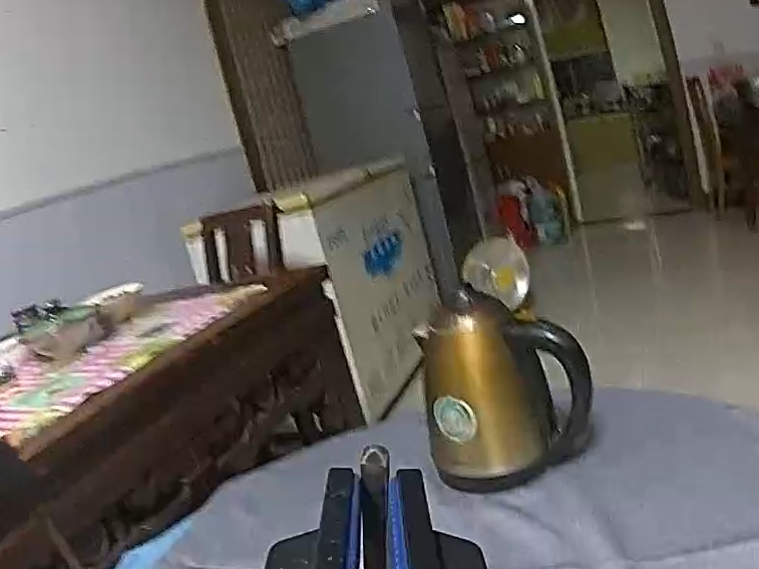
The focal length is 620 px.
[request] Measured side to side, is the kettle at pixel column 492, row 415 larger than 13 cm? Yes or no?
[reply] yes
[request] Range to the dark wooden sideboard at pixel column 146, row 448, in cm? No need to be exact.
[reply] around 78 cm
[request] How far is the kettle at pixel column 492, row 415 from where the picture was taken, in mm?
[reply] around 673 mm
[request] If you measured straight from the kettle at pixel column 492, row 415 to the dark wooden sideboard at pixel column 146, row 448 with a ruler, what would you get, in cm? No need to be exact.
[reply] around 45 cm
